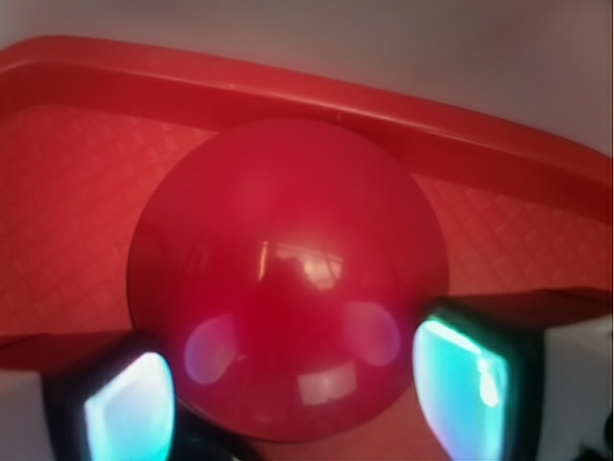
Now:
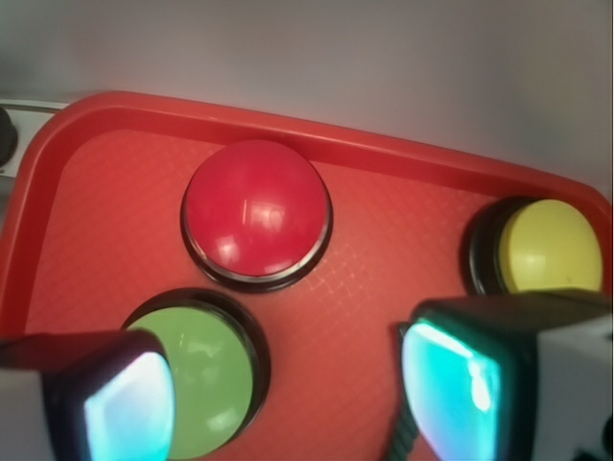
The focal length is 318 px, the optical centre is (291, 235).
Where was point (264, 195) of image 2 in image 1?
[310, 243]
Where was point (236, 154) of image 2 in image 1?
[247, 146]
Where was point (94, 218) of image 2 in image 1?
out of view
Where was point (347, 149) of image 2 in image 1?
[458, 145]
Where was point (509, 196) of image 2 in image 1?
out of view
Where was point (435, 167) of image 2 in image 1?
[599, 186]
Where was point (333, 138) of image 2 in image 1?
[433, 124]
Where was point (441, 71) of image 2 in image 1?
out of view
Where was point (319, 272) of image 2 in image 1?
hidden
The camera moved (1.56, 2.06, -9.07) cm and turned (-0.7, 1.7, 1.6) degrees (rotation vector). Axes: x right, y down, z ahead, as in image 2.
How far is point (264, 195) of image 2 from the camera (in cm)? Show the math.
Match in image 1: (310, 243)
Lens distortion: small
Corrected for the turn = (310, 243) rotated by (0.7, -1.7, -1.6) degrees = (301, 239)
Parallax in y = 239 - 195 = 44 px
Pixels from centre = 239 - 235 = 4 px
Depth = (focal length * move down - pixels from centre * move ahead) / parallax = (318 * 2.06 - 4 * (-9.07)) / 44 = (655.08 - (-36.28)) / 44 = 691.36 / 44 = 15.7 cm
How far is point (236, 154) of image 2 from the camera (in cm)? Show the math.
Match in image 1: (247, 146)
Lens distortion: small
Corrected for the turn = (247, 146) rotated by (0.7, -1.7, -1.6) degrees = (235, 143)
Parallax in y = 143 - 154 = -11 px
Pixels from centre = 143 - 235 = -92 px
Depth = (focal length * move down - pixels from centre * move ahead) / parallax = (318 * 2.06 - (-92) * (-9.07)) / (-11) = (655.08 - 834.44) / (-11) = -179.36 / (-11) = 16.3 cm
